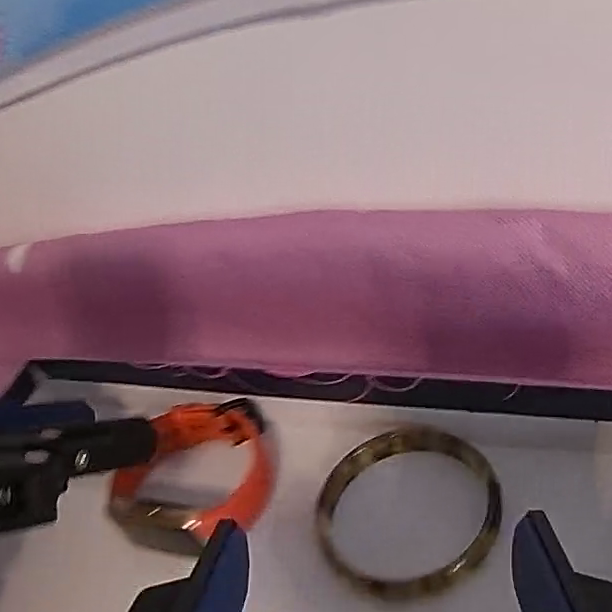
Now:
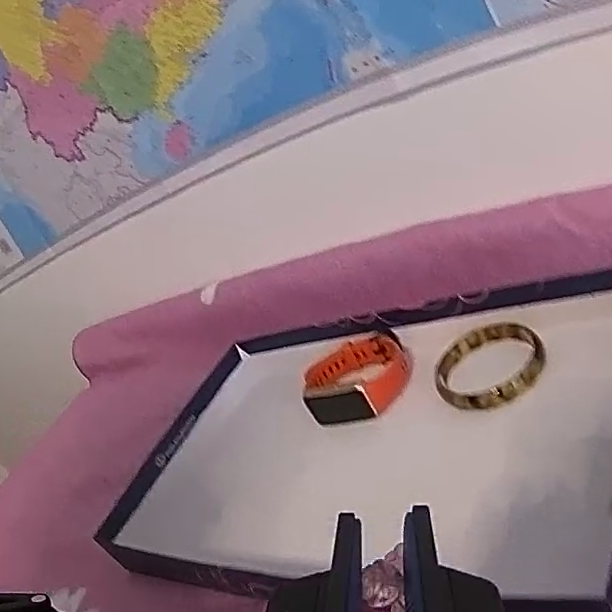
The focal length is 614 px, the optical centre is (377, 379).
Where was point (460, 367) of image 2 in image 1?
[356, 498]
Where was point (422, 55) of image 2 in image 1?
out of view
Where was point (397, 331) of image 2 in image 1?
[260, 402]
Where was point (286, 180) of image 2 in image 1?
[123, 117]
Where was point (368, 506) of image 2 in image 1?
out of view
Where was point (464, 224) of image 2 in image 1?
[385, 227]
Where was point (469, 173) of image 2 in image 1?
[407, 149]
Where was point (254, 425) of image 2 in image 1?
hidden
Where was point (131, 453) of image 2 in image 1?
out of view
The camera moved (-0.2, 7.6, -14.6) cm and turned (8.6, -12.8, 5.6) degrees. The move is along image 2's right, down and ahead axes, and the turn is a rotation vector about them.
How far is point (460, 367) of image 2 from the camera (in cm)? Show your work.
Same point in image 1: (356, 498)
Lens distortion: small
Corrected for the turn = (356, 498) rotated by (-8.6, 12.8, -5.6) degrees = (514, 596)
Shift in y = 596 - 367 = 229 px
Pixels from centre = 596 - 379 = 217 px
Depth = (focal length * move down - pixels from centre * move ahead) / shift = (614 * 7.6 - 217 * (-14.6)) / 229 = (4666.4 - (-3168.2)) / 229 = 7834.6 / 229 = 34.2 cm
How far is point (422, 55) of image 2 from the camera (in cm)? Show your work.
Same point in image 1: out of view, so can't triangulate
Estimated depth ~ 34.1 cm
